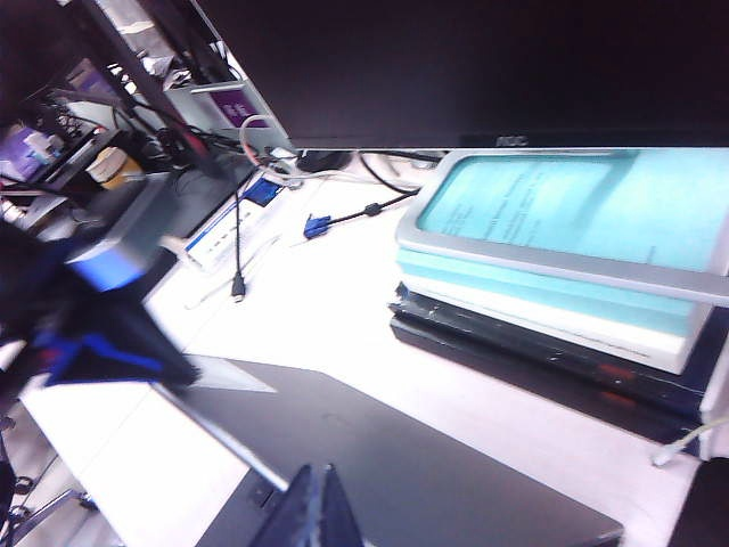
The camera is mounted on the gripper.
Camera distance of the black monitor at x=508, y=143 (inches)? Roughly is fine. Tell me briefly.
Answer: Roughly 15 inches from the viewpoint.
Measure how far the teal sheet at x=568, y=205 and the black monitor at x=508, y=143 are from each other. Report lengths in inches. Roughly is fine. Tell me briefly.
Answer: The distance is about 4 inches.
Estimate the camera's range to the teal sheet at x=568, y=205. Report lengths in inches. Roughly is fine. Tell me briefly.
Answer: I'd estimate 17 inches.
